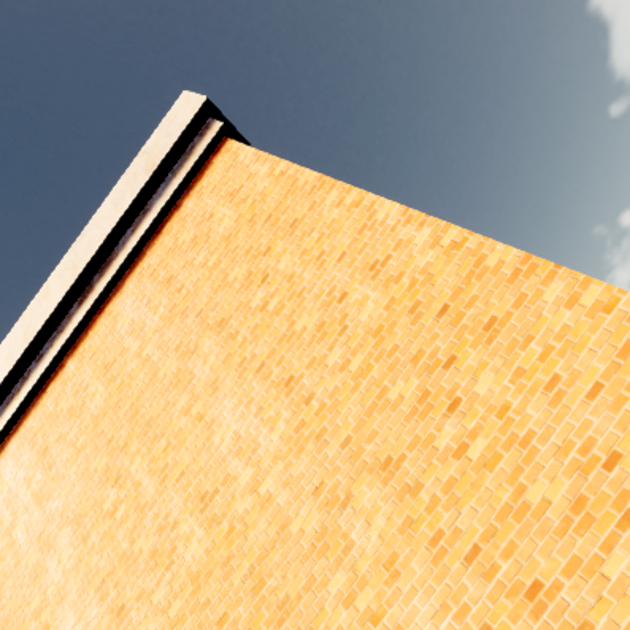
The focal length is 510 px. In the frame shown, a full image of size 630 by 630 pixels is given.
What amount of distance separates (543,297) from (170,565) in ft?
11.2

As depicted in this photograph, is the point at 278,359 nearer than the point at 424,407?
No

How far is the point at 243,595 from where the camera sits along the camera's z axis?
338cm

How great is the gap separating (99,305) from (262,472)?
351cm

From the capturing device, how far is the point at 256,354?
4.42 metres

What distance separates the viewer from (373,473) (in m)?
3.26

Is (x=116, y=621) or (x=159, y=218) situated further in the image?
(x=159, y=218)

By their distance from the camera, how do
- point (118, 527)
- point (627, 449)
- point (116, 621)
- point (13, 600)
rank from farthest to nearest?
1. point (13, 600)
2. point (118, 527)
3. point (116, 621)
4. point (627, 449)

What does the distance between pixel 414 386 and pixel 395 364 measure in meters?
0.24

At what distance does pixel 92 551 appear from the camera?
4.45 meters

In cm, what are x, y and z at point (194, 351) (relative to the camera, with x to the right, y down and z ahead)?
(-114, 37, 492)

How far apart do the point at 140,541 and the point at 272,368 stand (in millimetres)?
1840

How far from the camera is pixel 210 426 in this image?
434 cm

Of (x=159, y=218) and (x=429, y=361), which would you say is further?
(x=159, y=218)

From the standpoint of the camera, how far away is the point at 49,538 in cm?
487

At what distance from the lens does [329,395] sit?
12.4 feet

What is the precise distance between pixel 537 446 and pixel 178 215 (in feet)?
15.9

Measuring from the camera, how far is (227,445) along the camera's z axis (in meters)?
4.12

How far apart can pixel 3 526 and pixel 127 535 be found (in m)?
2.05

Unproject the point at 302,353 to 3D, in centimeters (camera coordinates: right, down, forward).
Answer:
(-10, 32, 413)

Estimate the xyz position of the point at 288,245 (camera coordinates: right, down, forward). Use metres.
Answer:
(-0.24, -0.62, 4.85)

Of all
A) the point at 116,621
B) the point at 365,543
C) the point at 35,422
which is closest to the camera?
the point at 365,543

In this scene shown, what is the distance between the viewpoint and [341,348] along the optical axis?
12.9ft
